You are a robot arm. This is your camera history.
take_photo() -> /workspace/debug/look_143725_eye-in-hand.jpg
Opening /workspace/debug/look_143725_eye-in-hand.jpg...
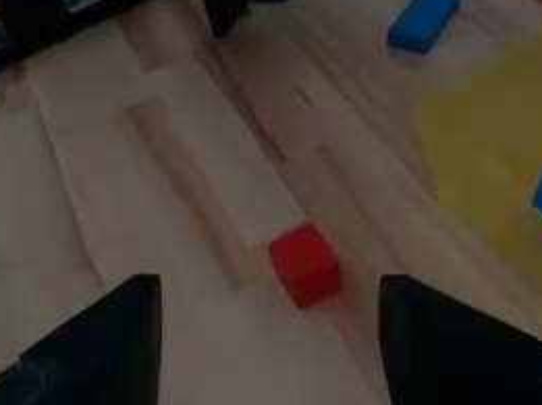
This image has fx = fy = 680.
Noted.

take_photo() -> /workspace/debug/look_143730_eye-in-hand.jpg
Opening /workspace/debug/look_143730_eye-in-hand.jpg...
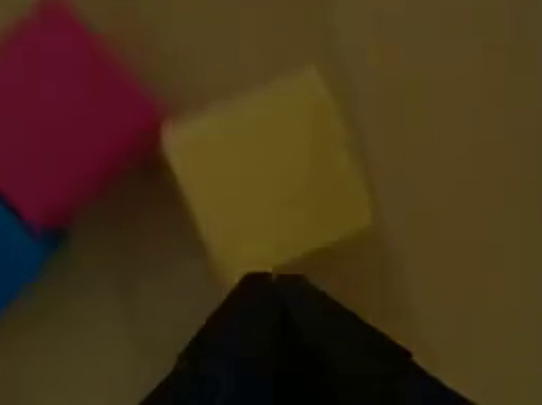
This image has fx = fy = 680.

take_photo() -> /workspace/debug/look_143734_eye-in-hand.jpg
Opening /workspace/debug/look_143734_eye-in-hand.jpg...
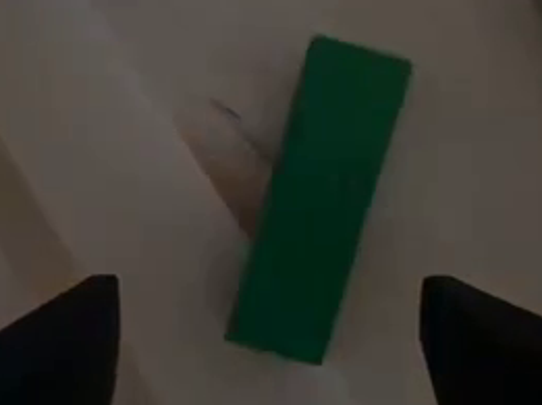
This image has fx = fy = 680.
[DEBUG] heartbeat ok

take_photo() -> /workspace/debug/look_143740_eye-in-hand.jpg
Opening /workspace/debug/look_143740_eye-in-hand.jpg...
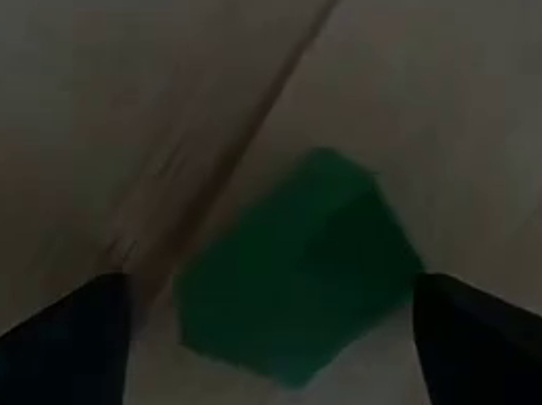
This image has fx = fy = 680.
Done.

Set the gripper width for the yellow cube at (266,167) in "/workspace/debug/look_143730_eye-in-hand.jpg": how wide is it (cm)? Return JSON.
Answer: {"value_cm": 3.1}
